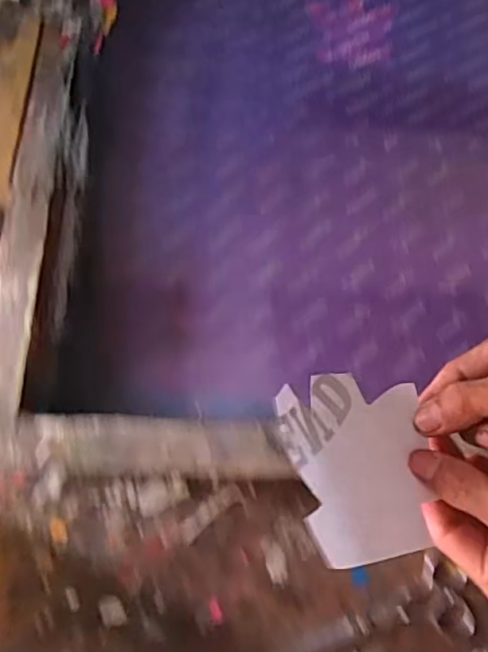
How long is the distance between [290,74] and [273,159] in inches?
3.18

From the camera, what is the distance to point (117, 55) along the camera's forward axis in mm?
509

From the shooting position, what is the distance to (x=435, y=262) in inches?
17.97

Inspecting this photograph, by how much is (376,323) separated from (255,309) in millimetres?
94

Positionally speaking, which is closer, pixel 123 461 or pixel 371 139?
pixel 123 461

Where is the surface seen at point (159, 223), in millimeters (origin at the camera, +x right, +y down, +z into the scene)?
(-61, -82, 479)

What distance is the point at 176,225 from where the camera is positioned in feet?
1.57

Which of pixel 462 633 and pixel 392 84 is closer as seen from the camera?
pixel 462 633

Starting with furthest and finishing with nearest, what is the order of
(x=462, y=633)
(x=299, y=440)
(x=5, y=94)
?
(x=5, y=94) > (x=462, y=633) > (x=299, y=440)

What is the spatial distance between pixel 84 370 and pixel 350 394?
0.742 feet

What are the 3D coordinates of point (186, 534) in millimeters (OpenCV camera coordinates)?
(-34, 142, 440)

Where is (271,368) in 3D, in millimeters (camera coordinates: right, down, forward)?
(25, 30, 453)

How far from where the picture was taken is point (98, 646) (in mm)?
432

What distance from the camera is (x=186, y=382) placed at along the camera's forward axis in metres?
0.46

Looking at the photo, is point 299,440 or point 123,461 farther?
point 123,461

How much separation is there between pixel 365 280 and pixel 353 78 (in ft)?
0.60

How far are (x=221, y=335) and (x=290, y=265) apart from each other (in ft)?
0.25

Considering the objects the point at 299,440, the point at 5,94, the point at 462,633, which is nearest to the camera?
the point at 299,440

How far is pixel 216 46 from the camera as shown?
20.15 inches

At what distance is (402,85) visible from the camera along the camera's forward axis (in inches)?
19.07

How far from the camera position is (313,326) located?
0.46 meters

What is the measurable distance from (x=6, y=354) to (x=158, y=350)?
0.317 feet

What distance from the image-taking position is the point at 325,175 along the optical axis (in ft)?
1.57
